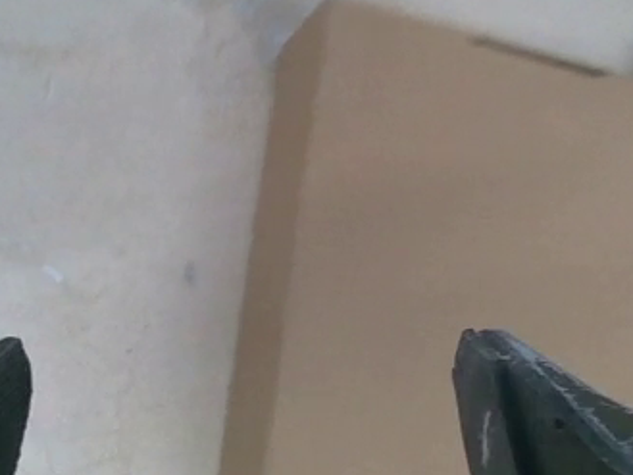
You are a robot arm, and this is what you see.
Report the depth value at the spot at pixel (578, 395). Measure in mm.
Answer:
118 mm.
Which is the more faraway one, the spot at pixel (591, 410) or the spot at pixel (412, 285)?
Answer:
The spot at pixel (412, 285).
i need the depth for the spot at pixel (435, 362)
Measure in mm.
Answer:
296 mm.
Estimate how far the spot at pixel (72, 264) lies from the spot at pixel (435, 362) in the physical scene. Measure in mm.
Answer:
144 mm.
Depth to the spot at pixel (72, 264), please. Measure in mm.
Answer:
321 mm.
